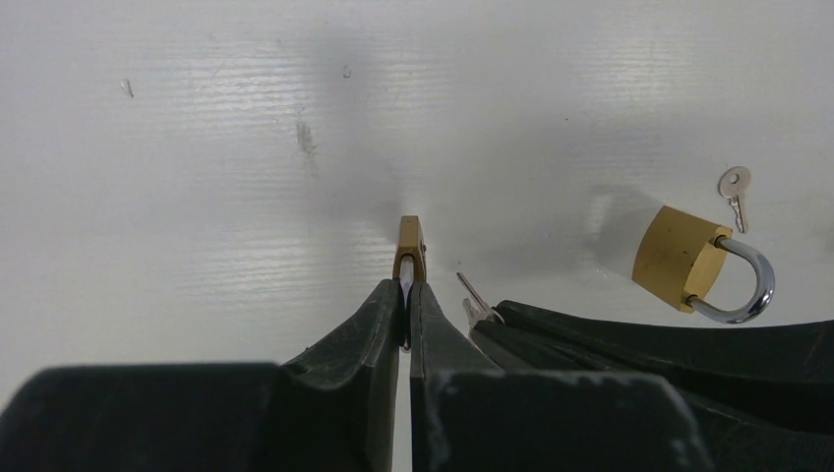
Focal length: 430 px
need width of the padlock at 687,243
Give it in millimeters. Roughly 47 mm
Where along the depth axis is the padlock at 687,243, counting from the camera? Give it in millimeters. Roughly 218 mm
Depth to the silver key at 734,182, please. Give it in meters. Roughly 0.244 m
